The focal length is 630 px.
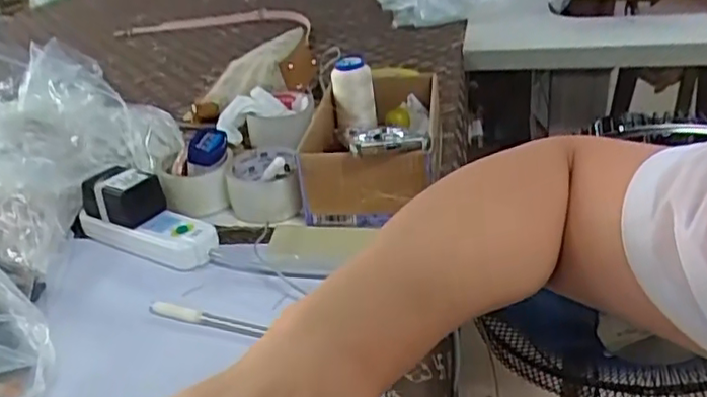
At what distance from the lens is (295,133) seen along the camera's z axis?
32.05 inches

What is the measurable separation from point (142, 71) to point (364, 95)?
0.657m

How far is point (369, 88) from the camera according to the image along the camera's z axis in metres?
0.737

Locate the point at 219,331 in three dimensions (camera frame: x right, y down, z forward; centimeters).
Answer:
(-11.6, 11.5, 54.0)

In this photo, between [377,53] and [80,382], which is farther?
[377,53]

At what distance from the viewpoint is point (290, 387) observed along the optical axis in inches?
8.57

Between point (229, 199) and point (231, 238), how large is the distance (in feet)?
0.155

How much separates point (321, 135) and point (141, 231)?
229 millimetres

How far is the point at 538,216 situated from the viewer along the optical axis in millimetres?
327

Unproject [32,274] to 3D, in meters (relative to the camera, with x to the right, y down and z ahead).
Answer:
(-0.308, 0.074, 0.602)

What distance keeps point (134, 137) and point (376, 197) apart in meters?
0.318

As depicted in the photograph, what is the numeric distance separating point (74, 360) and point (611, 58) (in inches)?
36.23

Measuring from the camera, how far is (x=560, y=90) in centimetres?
113.9

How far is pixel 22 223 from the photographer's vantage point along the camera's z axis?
25.07 inches

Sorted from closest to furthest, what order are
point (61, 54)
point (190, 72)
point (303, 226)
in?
point (303, 226) < point (61, 54) < point (190, 72)

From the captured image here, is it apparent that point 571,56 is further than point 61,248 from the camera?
Yes

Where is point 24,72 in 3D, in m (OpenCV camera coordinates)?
(-0.390, -0.150, 0.743)

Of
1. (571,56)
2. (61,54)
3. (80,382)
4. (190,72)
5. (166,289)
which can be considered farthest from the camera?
(190,72)

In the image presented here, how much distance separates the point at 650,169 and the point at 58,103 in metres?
0.666

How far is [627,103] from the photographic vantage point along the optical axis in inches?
64.31

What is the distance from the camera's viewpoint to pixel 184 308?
1.823ft

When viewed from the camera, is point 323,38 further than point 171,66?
Yes

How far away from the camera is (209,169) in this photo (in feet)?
2.227
